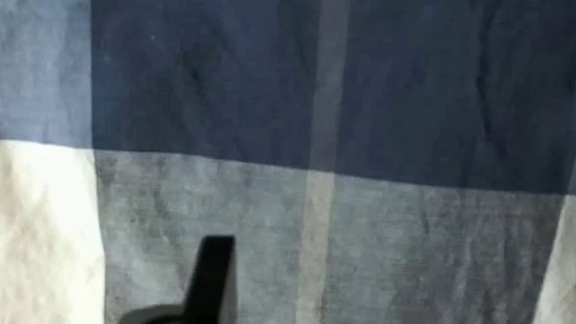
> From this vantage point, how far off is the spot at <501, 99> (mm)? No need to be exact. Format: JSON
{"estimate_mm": 225}
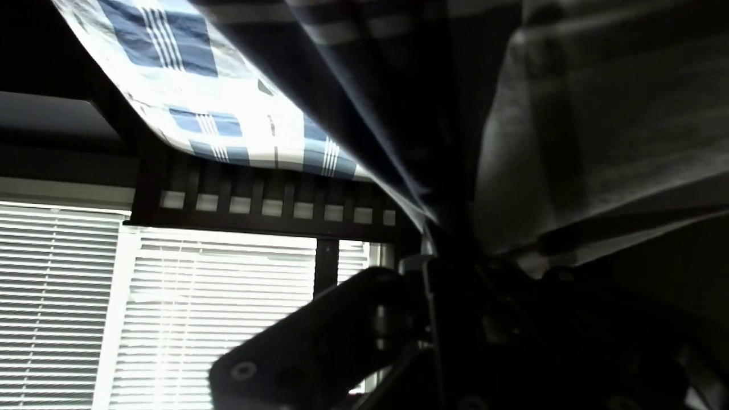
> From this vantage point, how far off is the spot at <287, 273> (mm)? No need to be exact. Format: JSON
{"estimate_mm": 1415}
